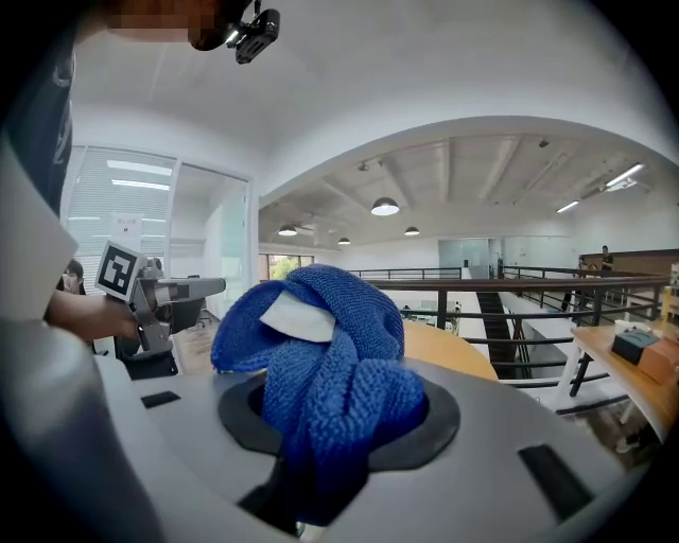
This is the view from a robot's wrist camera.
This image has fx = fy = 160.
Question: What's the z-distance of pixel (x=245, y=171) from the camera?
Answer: About 171.8 centimetres from the camera.

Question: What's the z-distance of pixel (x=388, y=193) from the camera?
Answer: About 463.2 centimetres from the camera.

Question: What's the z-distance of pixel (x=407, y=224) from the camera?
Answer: About 575.3 centimetres from the camera.

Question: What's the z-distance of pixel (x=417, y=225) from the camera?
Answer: About 561.4 centimetres from the camera.

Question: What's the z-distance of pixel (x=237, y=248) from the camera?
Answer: About 192.9 centimetres from the camera.

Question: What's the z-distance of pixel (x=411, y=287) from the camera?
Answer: About 108.3 centimetres from the camera.

